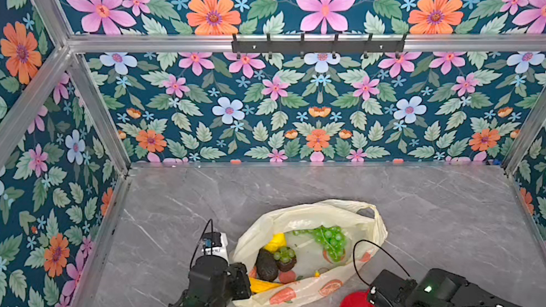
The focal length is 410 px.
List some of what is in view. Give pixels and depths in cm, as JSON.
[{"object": "black hook rail", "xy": [303, 46], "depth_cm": 93.9}]
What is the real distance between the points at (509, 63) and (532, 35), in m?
0.078
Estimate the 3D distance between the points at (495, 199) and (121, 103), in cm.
107.8
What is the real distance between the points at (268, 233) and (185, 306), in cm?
28.7
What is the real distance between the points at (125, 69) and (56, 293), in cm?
56.7
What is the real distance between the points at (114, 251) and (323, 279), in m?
0.557
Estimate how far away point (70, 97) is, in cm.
99.8
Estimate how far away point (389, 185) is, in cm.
119.3
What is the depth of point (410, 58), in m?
1.002
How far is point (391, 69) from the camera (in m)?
1.029
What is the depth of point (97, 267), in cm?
105.7
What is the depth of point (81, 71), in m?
0.990
